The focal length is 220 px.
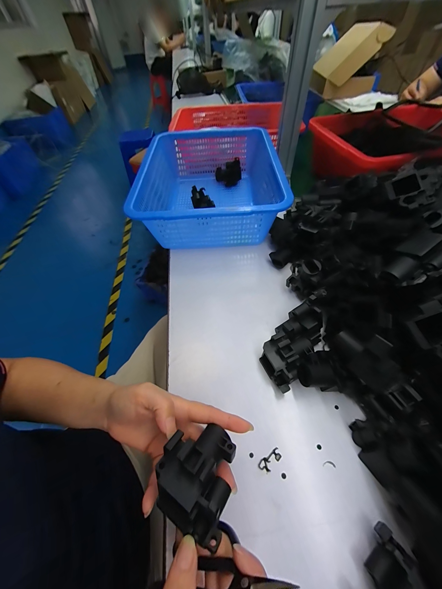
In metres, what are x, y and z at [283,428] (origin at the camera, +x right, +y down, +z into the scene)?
(0.079, 0.170, 0.272)

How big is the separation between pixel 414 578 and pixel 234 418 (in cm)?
18.3

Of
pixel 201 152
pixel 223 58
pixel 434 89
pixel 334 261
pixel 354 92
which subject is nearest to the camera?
pixel 334 261

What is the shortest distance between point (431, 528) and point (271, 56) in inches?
75.80

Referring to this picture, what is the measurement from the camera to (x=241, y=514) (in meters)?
0.23

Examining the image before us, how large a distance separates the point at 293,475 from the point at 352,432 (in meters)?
0.09

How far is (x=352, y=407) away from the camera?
0.28 m

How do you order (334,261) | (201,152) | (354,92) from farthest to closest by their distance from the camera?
(354,92)
(201,152)
(334,261)

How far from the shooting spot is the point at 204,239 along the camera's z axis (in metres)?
0.46

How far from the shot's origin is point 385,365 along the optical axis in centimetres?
22.5

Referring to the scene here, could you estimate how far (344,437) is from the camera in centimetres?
26.4

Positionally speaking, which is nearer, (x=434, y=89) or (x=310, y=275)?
(x=310, y=275)

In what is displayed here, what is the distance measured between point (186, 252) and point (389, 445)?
434mm

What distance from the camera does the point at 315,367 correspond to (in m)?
0.27

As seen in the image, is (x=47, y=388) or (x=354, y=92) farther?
(x=354, y=92)

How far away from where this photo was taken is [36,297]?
1.74m

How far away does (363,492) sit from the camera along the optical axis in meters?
0.23

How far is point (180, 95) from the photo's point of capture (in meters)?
1.41

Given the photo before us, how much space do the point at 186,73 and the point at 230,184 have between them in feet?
4.55

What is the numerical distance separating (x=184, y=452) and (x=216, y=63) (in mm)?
2232

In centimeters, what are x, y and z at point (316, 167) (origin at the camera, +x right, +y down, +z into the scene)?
(30.1, -40.1, 68.0)

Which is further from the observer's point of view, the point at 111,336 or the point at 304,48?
the point at 111,336

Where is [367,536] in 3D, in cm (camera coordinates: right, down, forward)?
(14.6, 24.1, 21.4)
